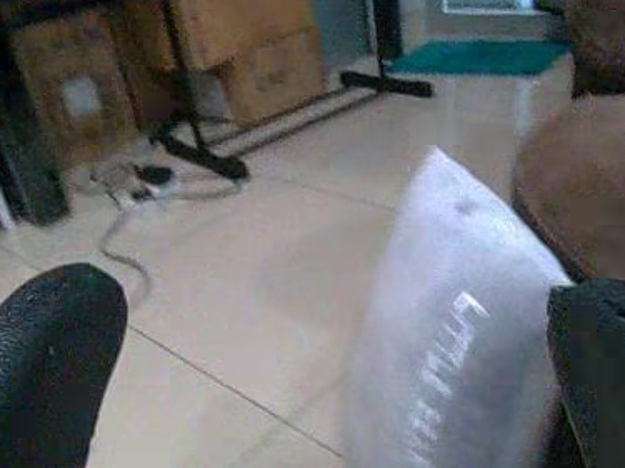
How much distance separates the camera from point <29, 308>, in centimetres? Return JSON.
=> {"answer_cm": 8}
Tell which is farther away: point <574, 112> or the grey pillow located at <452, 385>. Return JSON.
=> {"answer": "point <574, 112>"}
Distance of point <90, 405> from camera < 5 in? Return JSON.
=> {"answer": true}
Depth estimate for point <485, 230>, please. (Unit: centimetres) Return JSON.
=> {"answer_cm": 51}
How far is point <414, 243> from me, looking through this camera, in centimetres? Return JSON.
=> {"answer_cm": 56}
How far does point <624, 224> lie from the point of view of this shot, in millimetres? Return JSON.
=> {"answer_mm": 492}
